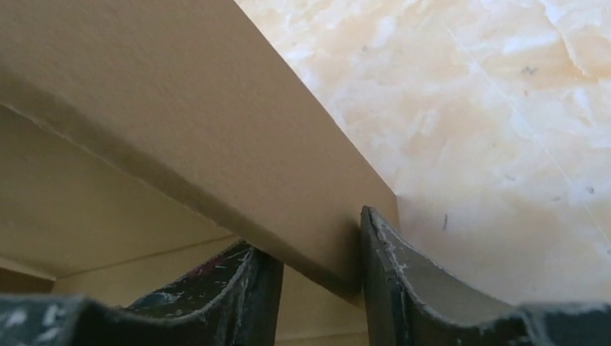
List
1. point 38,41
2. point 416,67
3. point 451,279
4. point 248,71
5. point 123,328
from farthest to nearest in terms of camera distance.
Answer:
point 416,67 → point 248,71 → point 451,279 → point 38,41 → point 123,328

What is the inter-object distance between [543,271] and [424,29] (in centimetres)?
15.1

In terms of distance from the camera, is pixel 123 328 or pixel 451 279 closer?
pixel 123 328

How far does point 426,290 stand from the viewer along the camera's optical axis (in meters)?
0.079

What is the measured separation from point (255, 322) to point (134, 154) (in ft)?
0.140

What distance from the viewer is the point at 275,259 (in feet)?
0.377

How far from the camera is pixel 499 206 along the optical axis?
0.171 metres

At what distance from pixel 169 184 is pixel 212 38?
0.122 ft

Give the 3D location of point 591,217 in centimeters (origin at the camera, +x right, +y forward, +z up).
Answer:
(10.5, 15.0, -1.6)

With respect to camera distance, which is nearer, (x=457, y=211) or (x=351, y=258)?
(x=351, y=258)

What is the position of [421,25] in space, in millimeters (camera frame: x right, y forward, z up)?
(68, 245, 87)

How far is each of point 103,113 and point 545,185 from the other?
0.523ft

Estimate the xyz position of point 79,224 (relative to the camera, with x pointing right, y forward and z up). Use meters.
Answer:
(-0.116, 0.229, -0.026)

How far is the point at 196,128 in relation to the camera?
0.288ft

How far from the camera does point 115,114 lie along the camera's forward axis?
7.2 cm

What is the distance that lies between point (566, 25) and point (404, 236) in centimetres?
12.7

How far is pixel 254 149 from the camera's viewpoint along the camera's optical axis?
10.5 centimetres

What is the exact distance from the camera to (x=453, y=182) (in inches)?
7.37

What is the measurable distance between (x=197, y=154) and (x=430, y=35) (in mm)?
192

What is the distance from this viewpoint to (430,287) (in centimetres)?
8.0

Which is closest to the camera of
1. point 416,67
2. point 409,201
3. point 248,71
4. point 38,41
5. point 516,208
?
point 38,41

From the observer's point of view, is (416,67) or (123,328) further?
(416,67)

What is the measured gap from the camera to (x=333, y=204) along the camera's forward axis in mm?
137
